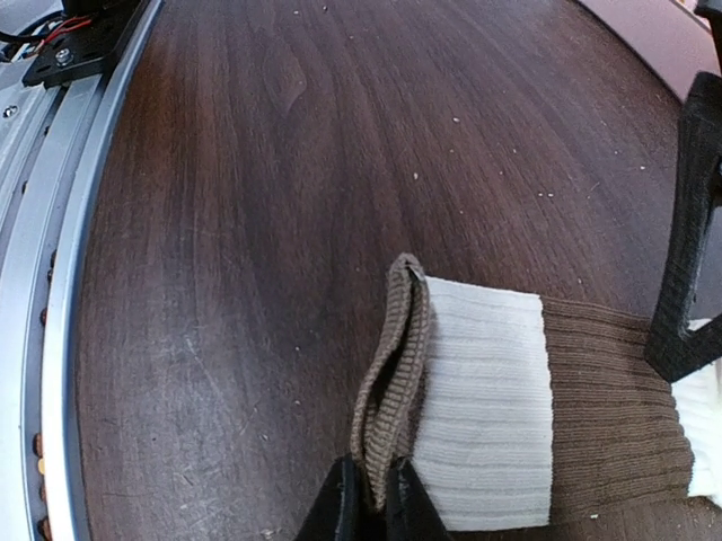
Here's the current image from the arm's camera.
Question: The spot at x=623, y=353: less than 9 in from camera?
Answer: yes

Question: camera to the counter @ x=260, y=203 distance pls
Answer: roughly 5.4 in

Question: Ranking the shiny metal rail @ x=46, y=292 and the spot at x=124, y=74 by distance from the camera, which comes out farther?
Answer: the spot at x=124, y=74

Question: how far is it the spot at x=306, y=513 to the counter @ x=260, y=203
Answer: roughly 4.1 in

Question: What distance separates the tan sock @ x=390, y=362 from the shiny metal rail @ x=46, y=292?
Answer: roughly 4.9 in

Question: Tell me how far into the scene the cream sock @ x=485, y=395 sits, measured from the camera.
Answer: roughly 4.3 in

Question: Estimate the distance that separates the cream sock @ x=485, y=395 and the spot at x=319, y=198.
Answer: roughly 3.5 in

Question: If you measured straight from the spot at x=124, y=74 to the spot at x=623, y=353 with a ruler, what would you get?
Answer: roughly 11.1 in

